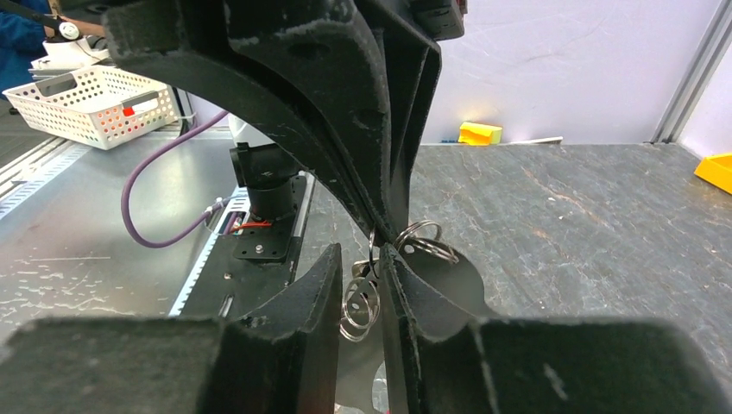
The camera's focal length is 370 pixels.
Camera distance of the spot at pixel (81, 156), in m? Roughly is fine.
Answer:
Approx. 0.72 meters
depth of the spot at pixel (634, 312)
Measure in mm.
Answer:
Approx. 415 millimeters
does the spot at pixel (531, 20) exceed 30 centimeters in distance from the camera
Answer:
Yes
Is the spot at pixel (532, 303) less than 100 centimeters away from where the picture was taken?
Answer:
Yes
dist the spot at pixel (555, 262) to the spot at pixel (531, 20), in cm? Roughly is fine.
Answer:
Approx. 46 centimeters
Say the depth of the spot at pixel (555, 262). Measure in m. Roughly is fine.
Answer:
Approx. 0.48 meters
